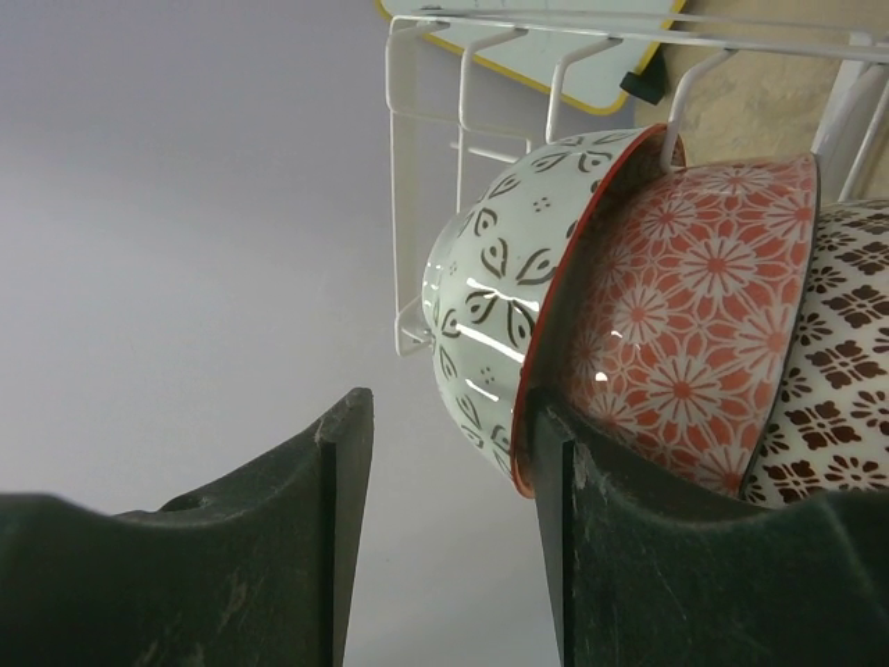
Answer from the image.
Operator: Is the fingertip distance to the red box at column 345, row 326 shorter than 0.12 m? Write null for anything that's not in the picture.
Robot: null
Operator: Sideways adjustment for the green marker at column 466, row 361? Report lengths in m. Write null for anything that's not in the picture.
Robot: null
